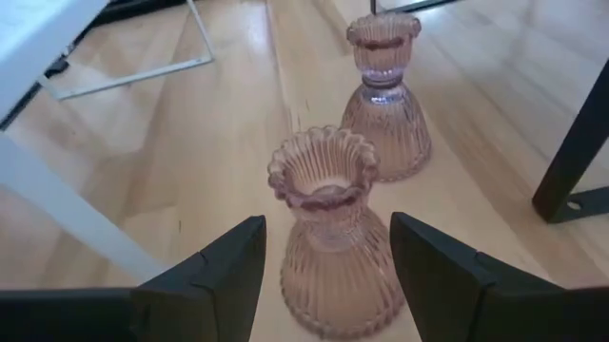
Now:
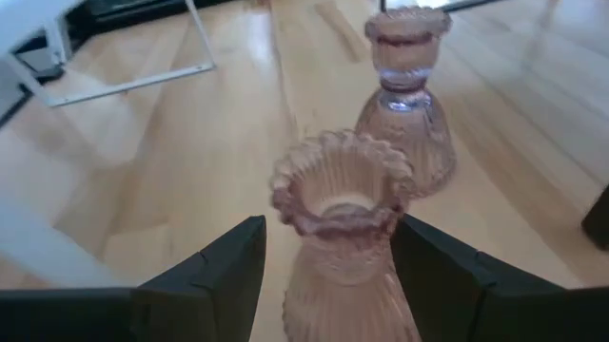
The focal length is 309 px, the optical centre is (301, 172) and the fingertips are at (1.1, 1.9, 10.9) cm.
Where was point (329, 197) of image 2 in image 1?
[317, 180]
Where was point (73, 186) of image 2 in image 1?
[85, 174]
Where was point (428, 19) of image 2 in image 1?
[401, 26]
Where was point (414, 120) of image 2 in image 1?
[392, 112]
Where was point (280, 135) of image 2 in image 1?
[276, 125]
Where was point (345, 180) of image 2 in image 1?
[329, 166]
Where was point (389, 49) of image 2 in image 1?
[367, 52]
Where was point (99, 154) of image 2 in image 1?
[107, 144]
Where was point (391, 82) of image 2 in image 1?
[371, 79]
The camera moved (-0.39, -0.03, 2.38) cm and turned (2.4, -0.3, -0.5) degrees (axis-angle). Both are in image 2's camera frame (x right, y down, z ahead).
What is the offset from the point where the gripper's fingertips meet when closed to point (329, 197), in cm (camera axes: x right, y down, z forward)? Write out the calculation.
Match in image 1: (317, 180)
Lens distortion: small, but the shift is too small to rely on once the turn is undone
Estimated depth: about 10.0 cm
Right of the camera = (x - centre x) * depth / focal length = (329 - 301) * 10.0 / 309 = 0.9 cm
Down from the camera = (y - centre y) * depth / focal length = (197 - 172) * 10.0 / 309 = 0.8 cm
Offset = (right, down, depth) - fingertips = (0.9, 0.8, 10.0) - (1.1, 1.9, 10.9) = (-0.2, -1.1, -0.9) cm
Between the fingers? maybe
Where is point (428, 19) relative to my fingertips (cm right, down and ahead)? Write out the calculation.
Match in image 1: (401, 26)
Lens distortion: small
Corrected for the turn = (401, 26) rotated by (-2.4, 0.3, 0.5) degrees = (402, 42)
Shift in x = 402 - 428 = -26 px
Pixels from centre = 402 - 301 = 101 px
Depth = (focal length * move right - pixels from centre * move ahead) / shift = (309 * (-0.39) - 101 * 2.38) / (-26) = (-120.51 - 240.38) / (-26) = -360.89 / (-26) = 13.9 cm
Right of the camera = (x - centre x) * depth / focal length = (428 - 301) * 13.9 / 309 = 5.7 cm
Down from the camera = (y - centre y) * depth / focal length = (19 - 172) * 13.9 / 309 = -6.9 cm
Offset = (right, down, depth) - fingertips = (5.7, -6.9, 13.9) - (1.1, 1.9, 10.9) = (4.6, -8.8, 3.0) cm
Between the fingers? no
